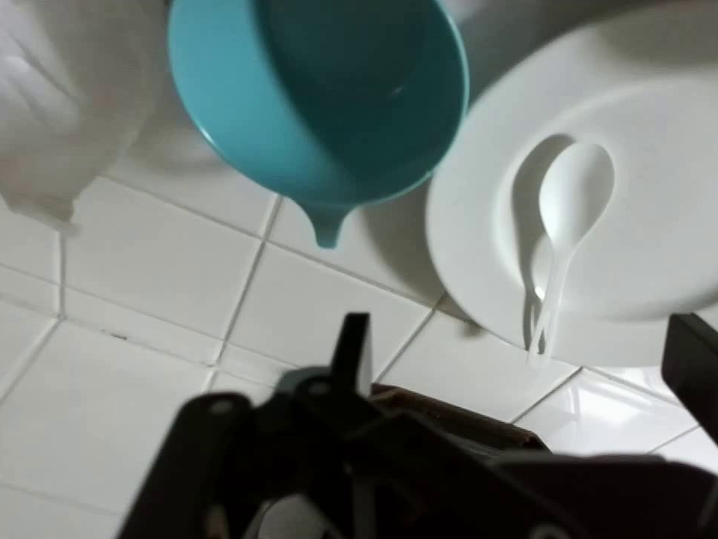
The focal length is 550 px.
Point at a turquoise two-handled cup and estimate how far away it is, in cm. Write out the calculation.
Pixel: (236, 96)
Edges: (194, 124), (459, 124)
Apparent size = 459 - 194 = 265 px
True size ≈ 9.1 cm
Depth = focal length * true size / apparent size = 550 * 9.1 / 265 = 18.9 cm
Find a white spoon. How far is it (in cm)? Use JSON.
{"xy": [572, 195], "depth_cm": 25.6}
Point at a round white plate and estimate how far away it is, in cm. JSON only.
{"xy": [708, 201], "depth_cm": 25.5}
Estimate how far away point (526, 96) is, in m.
0.219
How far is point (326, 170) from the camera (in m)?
0.220
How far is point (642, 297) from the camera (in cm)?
30.1
